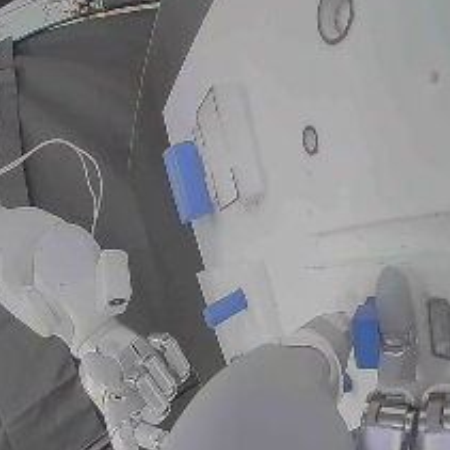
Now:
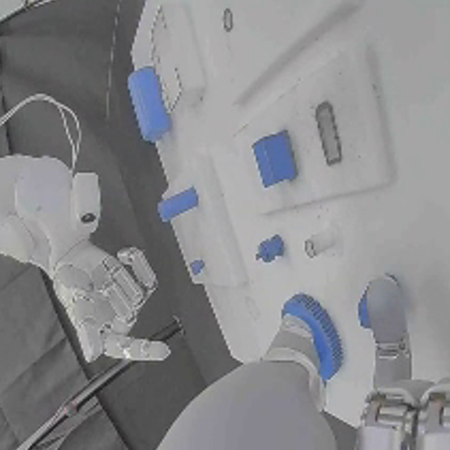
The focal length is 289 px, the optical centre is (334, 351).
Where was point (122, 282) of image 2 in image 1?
[154, 373]
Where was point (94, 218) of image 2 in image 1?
[123, 301]
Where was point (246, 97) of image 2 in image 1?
[325, 232]
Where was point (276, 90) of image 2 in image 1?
[367, 241]
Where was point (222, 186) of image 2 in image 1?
[277, 299]
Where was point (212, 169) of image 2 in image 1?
[265, 279]
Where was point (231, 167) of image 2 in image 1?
[292, 287]
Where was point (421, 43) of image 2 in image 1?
out of view
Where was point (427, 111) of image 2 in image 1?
out of view
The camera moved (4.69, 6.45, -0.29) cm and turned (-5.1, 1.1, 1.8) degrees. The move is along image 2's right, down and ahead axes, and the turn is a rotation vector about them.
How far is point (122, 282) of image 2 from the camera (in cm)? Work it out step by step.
Same point in image 1: (154, 373)
Lens distortion: too large to triangulate
Estimated depth ~ 28.0 cm
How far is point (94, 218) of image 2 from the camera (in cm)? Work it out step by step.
Same point in image 1: (123, 301)
Lens distortion: too large to triangulate
Estimated depth ~ 25.6 cm
